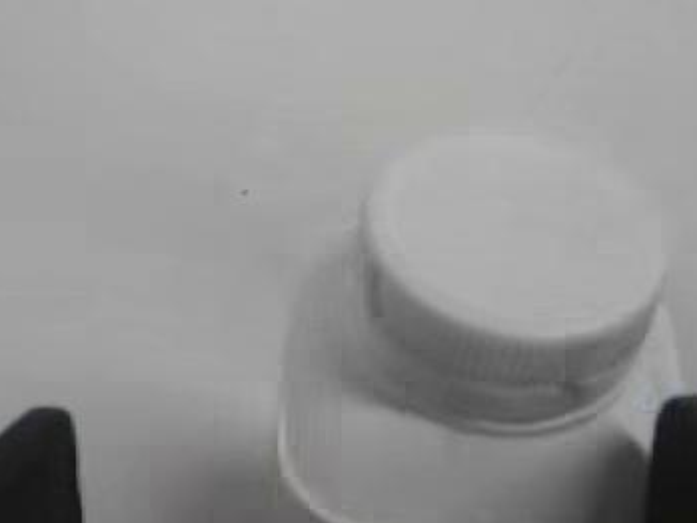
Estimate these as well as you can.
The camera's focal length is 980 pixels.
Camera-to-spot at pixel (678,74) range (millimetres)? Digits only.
307
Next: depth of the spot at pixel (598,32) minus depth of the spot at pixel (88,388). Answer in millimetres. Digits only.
102
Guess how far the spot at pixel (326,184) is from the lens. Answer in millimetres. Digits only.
263
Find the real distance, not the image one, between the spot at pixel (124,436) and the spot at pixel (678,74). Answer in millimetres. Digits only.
203
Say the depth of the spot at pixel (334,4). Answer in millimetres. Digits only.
317
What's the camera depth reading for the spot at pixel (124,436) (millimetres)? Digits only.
211
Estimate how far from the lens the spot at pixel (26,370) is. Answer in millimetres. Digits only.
219
